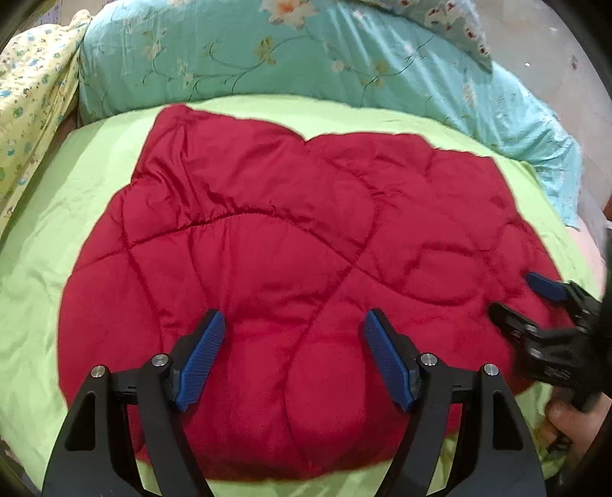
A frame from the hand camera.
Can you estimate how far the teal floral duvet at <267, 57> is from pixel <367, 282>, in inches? 19.6 inches
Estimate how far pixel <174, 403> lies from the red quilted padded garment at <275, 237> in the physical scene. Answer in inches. 3.7 inches
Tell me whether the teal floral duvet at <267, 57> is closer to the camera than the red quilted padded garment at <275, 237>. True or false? False
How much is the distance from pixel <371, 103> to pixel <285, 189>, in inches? 19.2 inches
